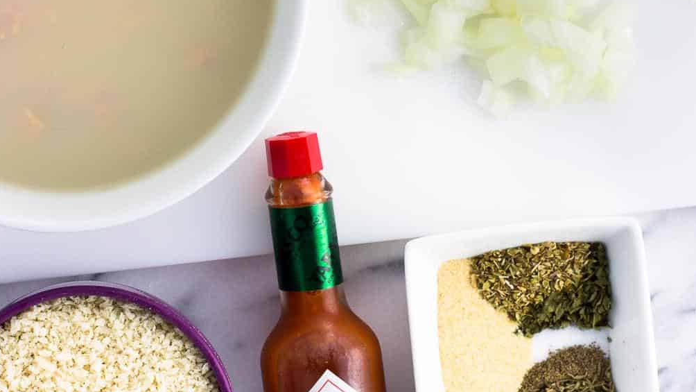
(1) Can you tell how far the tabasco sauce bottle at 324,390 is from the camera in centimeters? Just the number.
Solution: 52.9
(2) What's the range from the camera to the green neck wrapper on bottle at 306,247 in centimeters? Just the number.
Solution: 52.4
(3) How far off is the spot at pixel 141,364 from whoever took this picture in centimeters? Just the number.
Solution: 53.7
